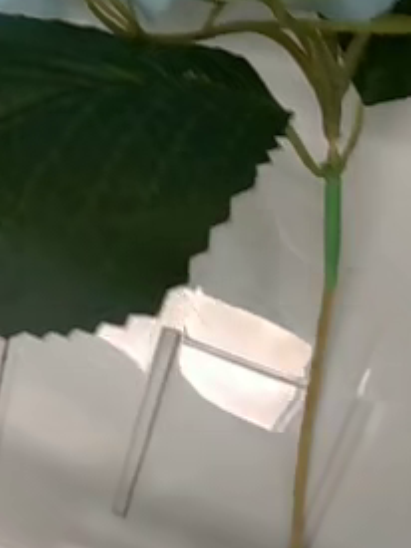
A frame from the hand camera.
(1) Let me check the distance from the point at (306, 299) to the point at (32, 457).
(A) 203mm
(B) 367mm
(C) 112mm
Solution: C
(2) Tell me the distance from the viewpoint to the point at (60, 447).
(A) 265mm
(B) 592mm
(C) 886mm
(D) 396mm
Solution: A
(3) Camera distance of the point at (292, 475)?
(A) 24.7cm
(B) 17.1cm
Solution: A
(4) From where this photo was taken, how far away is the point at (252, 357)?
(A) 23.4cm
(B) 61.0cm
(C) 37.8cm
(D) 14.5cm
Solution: A
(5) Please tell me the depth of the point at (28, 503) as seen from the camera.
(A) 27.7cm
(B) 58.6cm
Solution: A
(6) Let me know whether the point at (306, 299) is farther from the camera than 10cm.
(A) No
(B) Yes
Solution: B
